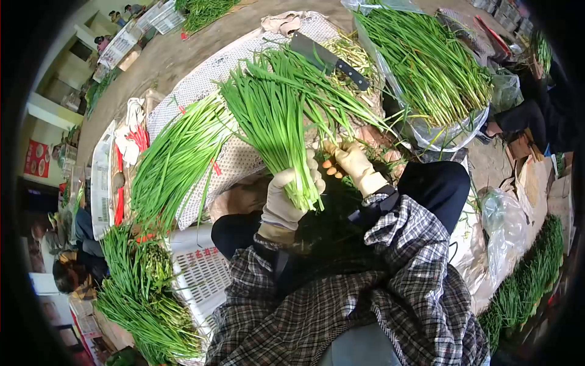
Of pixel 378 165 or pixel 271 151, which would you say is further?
pixel 378 165

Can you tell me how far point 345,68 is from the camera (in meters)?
0.37

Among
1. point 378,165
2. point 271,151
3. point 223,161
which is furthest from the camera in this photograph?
point 378,165

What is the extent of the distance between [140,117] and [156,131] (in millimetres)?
169

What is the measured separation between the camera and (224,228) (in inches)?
15.00

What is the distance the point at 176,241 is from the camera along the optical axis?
522 millimetres

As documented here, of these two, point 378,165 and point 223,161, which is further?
point 378,165

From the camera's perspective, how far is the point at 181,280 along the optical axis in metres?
0.46

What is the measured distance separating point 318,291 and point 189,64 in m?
1.67

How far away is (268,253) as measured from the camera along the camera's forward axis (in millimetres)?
338

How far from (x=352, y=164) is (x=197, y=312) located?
0.63m

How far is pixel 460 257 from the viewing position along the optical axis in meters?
0.62

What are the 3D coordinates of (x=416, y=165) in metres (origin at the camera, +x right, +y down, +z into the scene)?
(0.349, -0.058, 0.488)

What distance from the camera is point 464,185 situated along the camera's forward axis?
287 mm

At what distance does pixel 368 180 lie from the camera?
0.33 meters

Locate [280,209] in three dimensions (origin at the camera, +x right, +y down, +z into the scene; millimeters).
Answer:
(-38, 46, 343)

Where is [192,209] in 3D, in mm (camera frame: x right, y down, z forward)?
(-313, 70, 472)

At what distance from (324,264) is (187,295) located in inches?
17.93

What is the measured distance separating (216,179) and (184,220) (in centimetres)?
18.9

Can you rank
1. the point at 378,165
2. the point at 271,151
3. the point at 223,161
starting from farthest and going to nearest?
the point at 378,165, the point at 223,161, the point at 271,151

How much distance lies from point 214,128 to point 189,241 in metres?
0.43

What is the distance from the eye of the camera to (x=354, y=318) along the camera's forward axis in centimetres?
20.5
